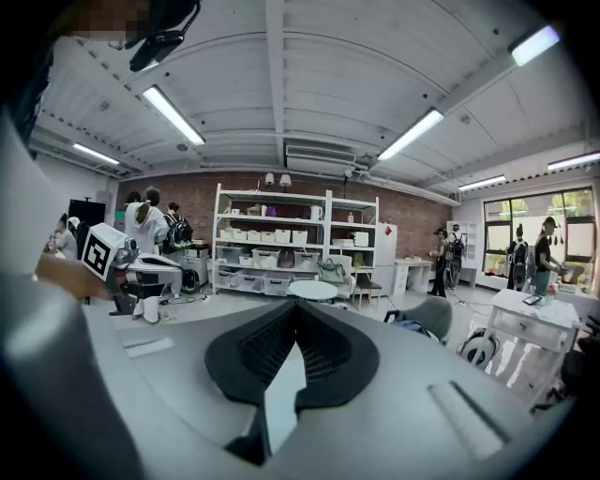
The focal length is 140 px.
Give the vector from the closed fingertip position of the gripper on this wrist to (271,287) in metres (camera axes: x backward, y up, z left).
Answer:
(-2.214, -0.837, 0.422)

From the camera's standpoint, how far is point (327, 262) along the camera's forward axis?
2.439 metres

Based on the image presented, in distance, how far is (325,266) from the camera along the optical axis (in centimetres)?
234.1

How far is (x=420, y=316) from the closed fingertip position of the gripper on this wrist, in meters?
1.363

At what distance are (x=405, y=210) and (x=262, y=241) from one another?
386.4 centimetres

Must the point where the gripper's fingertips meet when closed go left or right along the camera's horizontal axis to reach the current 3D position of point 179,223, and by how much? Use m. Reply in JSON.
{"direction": "left", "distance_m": 1.809}

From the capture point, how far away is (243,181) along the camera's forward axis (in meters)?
3.153

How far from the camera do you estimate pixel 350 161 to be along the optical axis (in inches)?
96.56

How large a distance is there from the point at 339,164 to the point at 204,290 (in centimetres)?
367.8

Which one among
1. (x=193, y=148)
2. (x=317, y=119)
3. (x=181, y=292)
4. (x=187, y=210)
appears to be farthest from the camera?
(x=187, y=210)

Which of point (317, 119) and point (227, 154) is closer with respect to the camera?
point (317, 119)

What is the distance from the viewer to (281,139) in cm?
209.6

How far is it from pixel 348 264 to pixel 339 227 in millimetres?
1080

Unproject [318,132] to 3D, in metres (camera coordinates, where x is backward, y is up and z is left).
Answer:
(-2.107, 1.739, -0.367)

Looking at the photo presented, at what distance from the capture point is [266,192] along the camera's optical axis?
2.470 m

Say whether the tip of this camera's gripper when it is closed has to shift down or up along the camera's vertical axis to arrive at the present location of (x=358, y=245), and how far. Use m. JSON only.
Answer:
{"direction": "down", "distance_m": 0.141}

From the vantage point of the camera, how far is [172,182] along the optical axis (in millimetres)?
3000

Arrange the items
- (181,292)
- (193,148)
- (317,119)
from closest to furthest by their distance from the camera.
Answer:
(317,119) < (181,292) < (193,148)

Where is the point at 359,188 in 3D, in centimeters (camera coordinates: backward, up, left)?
(-328.6, 114.6, -156.1)

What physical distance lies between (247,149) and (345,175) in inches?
84.65

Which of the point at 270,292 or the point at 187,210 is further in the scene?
the point at 187,210

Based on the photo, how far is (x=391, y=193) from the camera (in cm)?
336.0

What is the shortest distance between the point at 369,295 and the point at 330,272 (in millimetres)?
1116

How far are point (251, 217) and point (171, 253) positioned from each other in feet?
4.908

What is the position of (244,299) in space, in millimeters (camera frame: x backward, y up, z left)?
(-2388, -1178, 955)

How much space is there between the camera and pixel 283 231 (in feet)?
8.020

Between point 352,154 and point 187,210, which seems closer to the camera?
point 352,154
